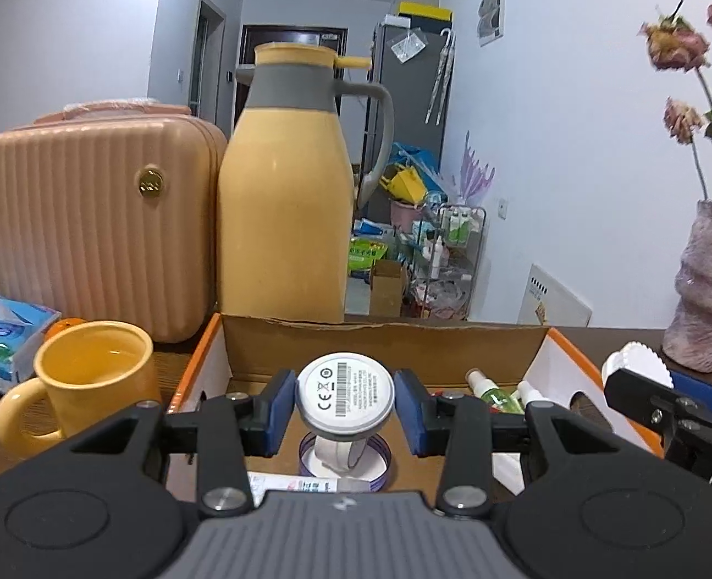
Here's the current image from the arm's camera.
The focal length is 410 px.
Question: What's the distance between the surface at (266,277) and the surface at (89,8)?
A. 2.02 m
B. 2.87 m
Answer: B. 2.87 m

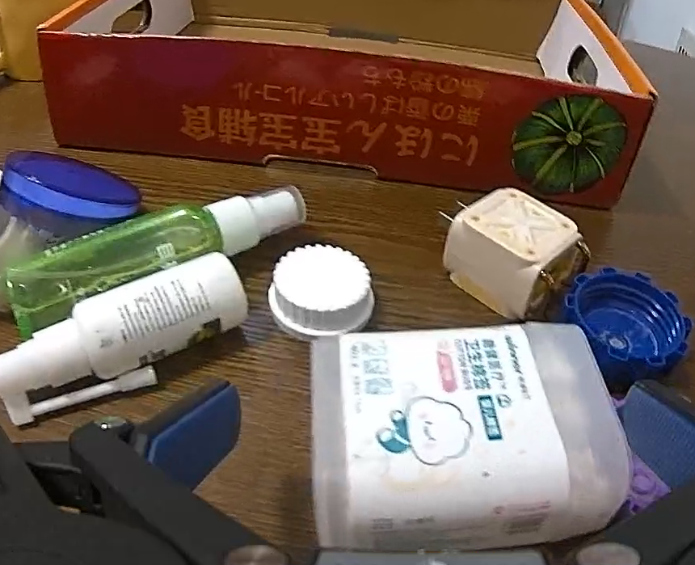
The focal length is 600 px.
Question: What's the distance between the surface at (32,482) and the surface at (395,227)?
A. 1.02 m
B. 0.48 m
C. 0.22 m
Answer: C. 0.22 m

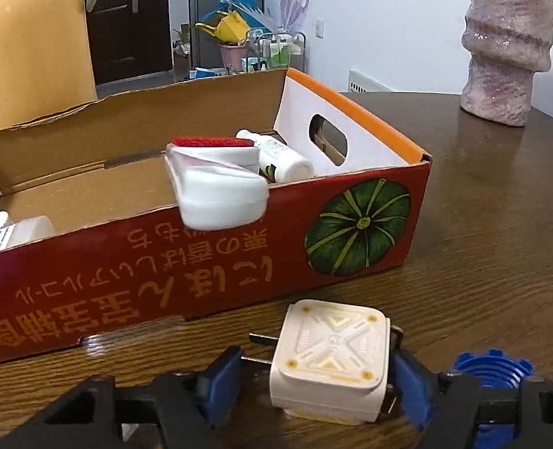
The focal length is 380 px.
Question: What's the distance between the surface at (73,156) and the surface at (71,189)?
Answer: 0.04 m.

